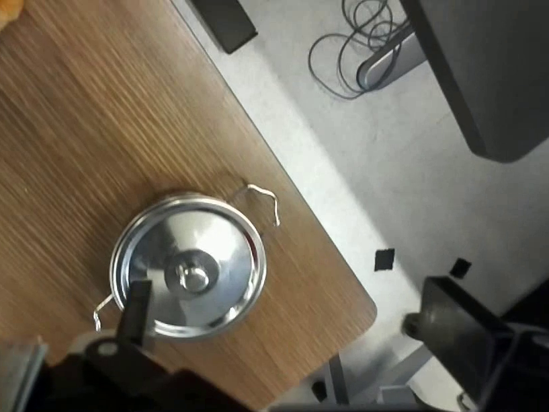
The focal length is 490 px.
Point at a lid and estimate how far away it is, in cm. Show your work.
Pixel: (189, 244)
Endpoints: (131, 223), (248, 309)
Size in pixels = sqrt((248 - 131)^2 + (309 - 223)^2) = 145 px
Physical size ≈ 10.0 cm
Distance from the camera = focal length * physical size / size in pixels = 490 * 10.0 / 145 = 33.8 cm
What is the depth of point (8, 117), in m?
0.289
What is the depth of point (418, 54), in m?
1.038
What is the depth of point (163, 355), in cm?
37.4
